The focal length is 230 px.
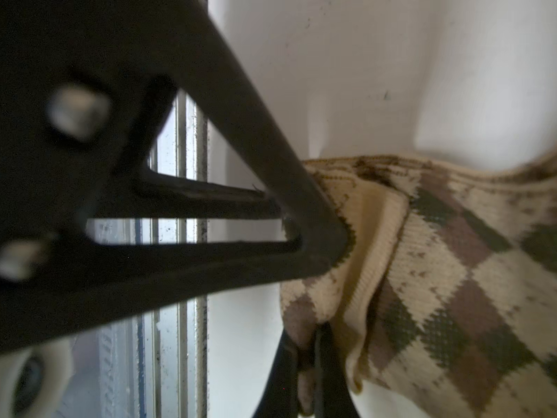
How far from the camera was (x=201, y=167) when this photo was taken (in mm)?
146

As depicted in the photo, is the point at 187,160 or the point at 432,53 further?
the point at 187,160

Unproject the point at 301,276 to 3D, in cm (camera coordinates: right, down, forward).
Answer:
(0.7, 1.9, 7.1)

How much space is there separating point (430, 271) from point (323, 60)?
0.285 feet

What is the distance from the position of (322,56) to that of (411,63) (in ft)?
0.119

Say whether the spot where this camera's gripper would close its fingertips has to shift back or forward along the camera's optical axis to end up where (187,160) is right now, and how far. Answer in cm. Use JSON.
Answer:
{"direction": "forward", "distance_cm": 5.3}

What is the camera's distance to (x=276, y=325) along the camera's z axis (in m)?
0.121

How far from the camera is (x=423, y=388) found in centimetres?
7.3

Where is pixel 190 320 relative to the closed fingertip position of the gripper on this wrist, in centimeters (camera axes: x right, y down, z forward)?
(-6.4, 1.7, 6.1)

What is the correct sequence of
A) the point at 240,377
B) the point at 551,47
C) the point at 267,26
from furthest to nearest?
1. the point at 240,377
2. the point at 267,26
3. the point at 551,47

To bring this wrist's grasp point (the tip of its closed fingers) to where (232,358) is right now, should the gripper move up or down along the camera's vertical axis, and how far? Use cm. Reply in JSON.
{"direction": "down", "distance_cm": 3.3}

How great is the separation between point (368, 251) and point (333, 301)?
0.067 feet

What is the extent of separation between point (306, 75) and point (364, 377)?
0.388 feet

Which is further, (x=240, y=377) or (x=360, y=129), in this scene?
(x=240, y=377)

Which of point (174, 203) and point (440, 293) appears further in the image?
point (174, 203)

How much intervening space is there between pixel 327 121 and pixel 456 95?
4.6 cm

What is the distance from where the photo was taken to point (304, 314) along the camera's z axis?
0.273ft

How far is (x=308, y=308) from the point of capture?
0.083 meters

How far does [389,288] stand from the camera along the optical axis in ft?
0.251

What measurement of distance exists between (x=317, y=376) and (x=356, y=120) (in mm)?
84

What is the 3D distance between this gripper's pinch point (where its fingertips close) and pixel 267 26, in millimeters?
132

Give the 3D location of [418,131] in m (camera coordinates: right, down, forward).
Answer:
(0.050, -0.026, 0.078)

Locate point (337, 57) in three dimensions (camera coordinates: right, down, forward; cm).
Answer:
(2.5, -5.9, 9.3)

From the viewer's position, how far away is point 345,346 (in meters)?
0.086

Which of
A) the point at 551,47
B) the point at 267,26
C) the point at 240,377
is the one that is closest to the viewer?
the point at 551,47

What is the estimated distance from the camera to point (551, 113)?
0.189ft

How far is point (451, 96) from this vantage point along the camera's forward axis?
0.071 metres
